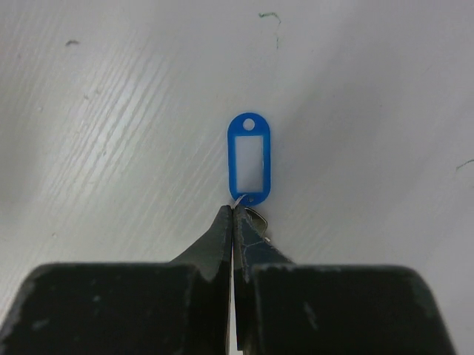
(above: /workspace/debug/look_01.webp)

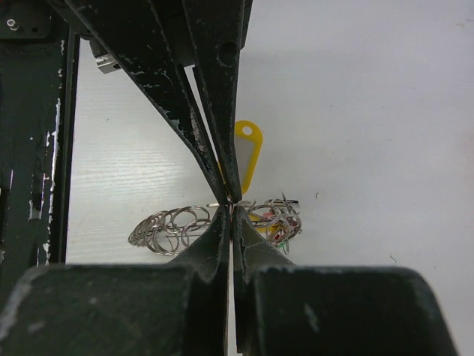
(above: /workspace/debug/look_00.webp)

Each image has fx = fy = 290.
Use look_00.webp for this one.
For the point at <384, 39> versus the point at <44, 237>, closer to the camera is the point at <44, 237>.
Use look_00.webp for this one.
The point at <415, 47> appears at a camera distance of 33.8 centimetres.
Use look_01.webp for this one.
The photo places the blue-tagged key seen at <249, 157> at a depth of 15.2 centimetres.
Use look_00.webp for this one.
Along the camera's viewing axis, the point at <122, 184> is 28.0 centimetres out.
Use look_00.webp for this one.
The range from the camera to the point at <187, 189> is 28.3 centimetres.
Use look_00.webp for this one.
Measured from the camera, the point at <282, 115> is 30.6 centimetres away.
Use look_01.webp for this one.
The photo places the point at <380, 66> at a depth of 14.6 centimetres.
